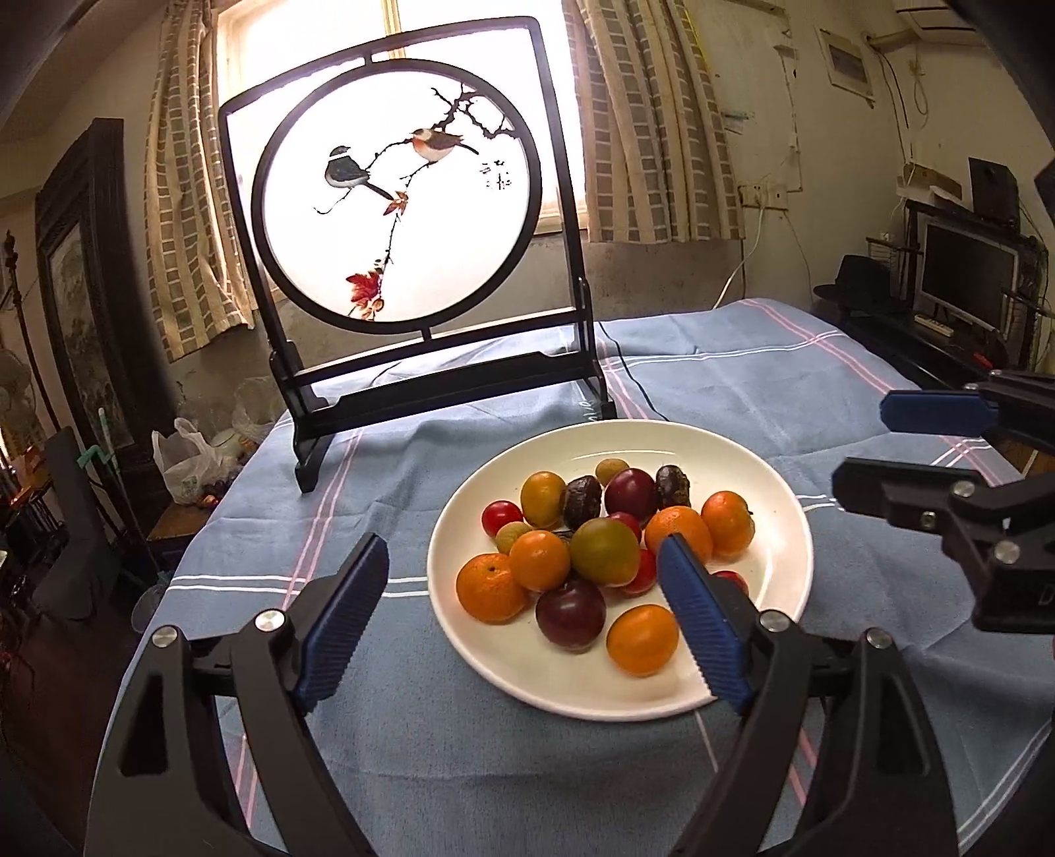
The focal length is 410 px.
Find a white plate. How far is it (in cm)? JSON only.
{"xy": [584, 685], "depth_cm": 18.3}
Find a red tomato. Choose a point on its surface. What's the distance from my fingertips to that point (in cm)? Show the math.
Where the fingertips would meet: at (520, 539), depth ~ 13.1 cm
Red tomato: at (500, 513), depth ~ 28.0 cm
Forward = object depth - fingertip depth = 28.0 - 13.1 = 14.9 cm
Right of the fingertips ~ -1.5 cm
Down from the fingertips ~ 2.1 cm
Distance = sqrt(forward**2 + right**2 + down**2) = sqrt(14.9**2 + (-1.5)**2 + 2.1**2) = 15.1 cm
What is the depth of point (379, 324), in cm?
39.3
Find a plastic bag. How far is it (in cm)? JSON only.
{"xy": [188, 465], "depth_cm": 84.3}
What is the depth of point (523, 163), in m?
0.34
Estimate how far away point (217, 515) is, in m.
0.36
